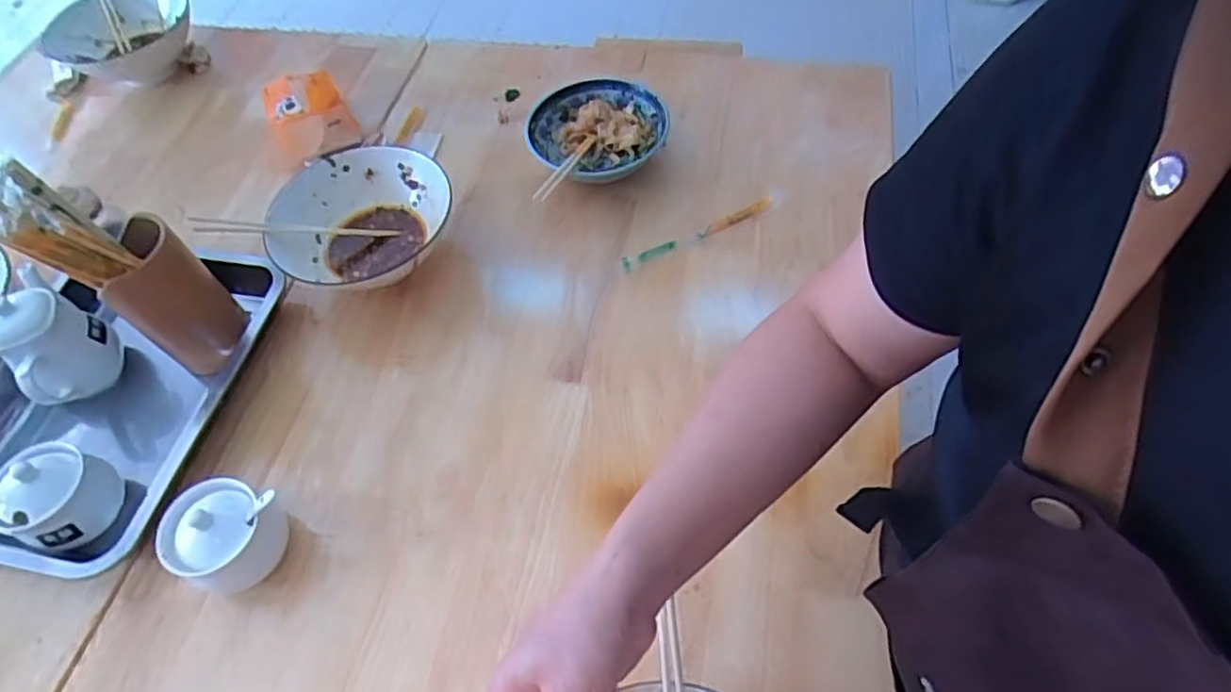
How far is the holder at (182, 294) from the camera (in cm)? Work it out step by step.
Edge pixels: (120, 240), (240, 340)
True span: about 15.8 cm
Span in the image = sqrt((240 - 120)^2 + (340 - 240)^2) = 156 px
Focal length: about 680 px
Distance from the camera = focal length * true span / span in the image = 680 * 15.8 / 156 = 68.9 cm
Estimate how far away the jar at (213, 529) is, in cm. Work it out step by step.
Edge pixels: (154, 538), (289, 538)
True span: about 11.6 cm
Span in the image = 289 - 154 = 135 px
Distance from the camera = focal length * true span / span in the image = 680 * 11.6 / 135 = 58.4 cm
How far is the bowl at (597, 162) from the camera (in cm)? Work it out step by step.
Edge pixels: (525, 130), (669, 130)
True span: about 17.8 cm
Span in the image = 669 - 525 = 144 px
Distance from the camera = focal length * true span / span in the image = 680 * 17.8 / 144 = 84.1 cm
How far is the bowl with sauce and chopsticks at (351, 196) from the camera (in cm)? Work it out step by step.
Edge pixels: (264, 216), (449, 215)
True span: about 20.8 cm
Span in the image = sqrt((449 - 264)^2 + (216 - 215)^2) = 185 px
Distance from the camera = focal length * true span / span in the image = 680 * 20.8 / 185 = 76.5 cm
